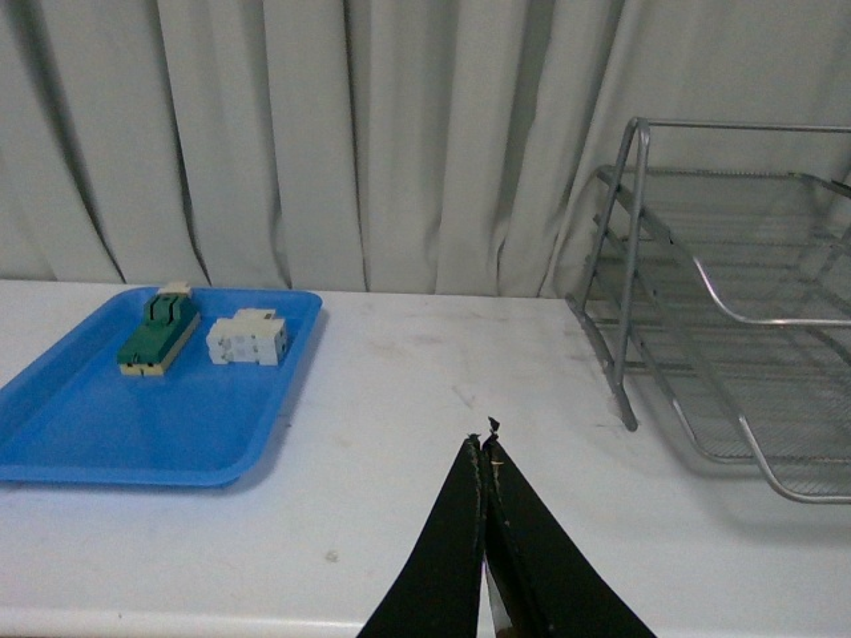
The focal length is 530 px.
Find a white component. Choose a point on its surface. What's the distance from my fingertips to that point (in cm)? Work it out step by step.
Where the fingertips would meet: at (471, 438), depth: about 10.2 cm
White component: at (249, 339), depth: about 57.7 cm
Ahead = object depth - fingertip depth = 57.7 - 10.2 = 47.5 cm
Right of the fingertips: about -20.0 cm
Down from the fingertips: about -0.7 cm
Total distance = sqrt(ahead^2 + right^2 + down^2) = sqrt(47.5^2 + (-20.0)^2 + (-0.7)^2) = 51.5 cm
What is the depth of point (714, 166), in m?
0.631
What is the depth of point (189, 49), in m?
0.574
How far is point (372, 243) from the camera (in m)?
0.704
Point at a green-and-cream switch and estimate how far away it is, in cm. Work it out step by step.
Pixel: (161, 334)
Edges: (141, 321), (182, 348)
Span in the image = sqrt((182 - 141)^2 + (348 - 321)^2) = 49 px
True span: about 5.7 cm
Depth = focal length * true span / span in the image = 530 * 5.7 / 49 = 61.7 cm
